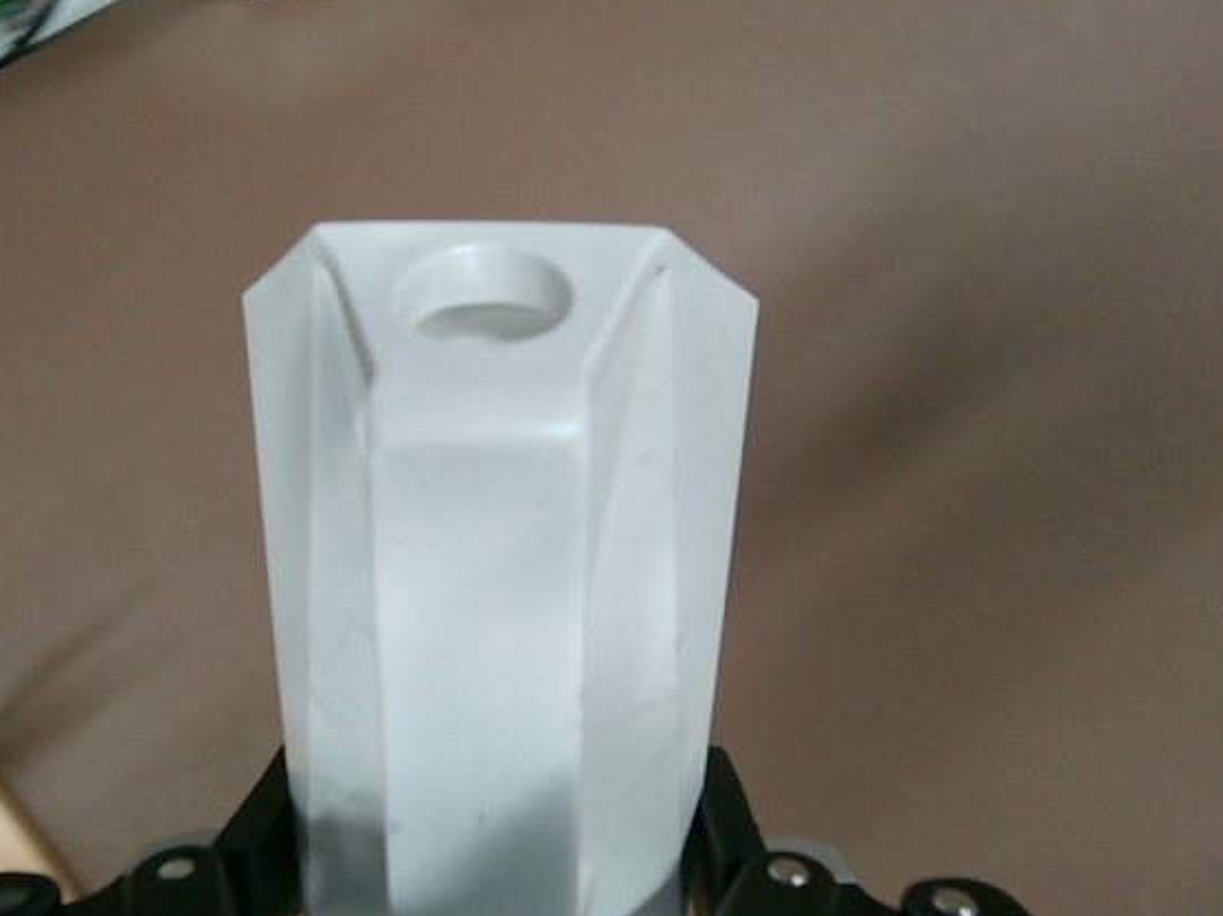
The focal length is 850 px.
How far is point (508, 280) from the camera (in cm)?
10.9
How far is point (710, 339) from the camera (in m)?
0.12
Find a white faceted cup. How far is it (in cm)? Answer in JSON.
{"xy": [508, 640], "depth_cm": 9.8}
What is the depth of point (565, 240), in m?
0.11
